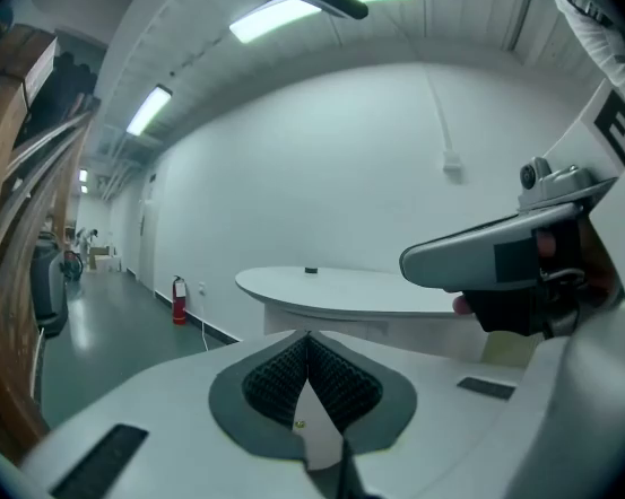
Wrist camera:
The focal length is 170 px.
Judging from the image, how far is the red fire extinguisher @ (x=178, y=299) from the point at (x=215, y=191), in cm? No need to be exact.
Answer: approx. 105 cm
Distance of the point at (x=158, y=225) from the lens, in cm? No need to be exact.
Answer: approx. 173 cm
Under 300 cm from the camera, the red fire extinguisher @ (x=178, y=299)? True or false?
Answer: true
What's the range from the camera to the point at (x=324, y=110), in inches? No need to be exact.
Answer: approx. 38 in
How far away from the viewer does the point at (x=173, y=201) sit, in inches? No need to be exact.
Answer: approx. 63 in
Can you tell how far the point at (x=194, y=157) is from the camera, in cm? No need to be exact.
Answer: approx. 149 cm
